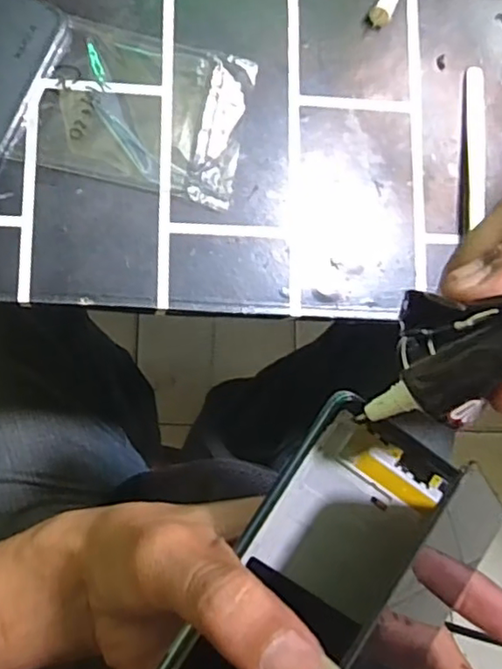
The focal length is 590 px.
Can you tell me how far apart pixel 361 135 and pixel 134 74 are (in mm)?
130

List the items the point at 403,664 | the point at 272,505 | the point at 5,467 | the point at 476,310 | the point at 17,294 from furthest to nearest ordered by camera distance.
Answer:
the point at 5,467, the point at 17,294, the point at 403,664, the point at 272,505, the point at 476,310

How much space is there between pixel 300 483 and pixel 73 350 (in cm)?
44.4

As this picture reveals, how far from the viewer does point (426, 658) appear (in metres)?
0.213

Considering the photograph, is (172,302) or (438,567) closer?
(438,567)

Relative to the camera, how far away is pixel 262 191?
32.1 cm

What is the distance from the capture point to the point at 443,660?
0.691 feet

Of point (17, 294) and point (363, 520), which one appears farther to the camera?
point (17, 294)

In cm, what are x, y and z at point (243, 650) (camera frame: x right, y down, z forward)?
(-0.3, 8.0, 15.7)

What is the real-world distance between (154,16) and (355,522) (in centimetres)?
27.3

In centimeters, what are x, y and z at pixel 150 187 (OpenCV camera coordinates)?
(-5.3, -7.8, 30.5)

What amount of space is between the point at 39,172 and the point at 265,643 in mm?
240

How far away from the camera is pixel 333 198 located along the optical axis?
0.331 metres

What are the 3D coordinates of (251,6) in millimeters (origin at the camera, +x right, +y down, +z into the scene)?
(0, -184, 327)

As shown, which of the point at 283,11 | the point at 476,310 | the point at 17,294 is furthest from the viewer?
the point at 283,11

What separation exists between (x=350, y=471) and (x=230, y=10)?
0.260 m

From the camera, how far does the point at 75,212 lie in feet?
0.969

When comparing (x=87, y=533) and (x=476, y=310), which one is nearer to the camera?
(x=476, y=310)

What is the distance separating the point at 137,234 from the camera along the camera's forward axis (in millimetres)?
302

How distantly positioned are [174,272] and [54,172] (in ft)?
0.268

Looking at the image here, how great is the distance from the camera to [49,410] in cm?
51.9

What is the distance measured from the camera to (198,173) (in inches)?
12.29

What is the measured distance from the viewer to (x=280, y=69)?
32.7 cm
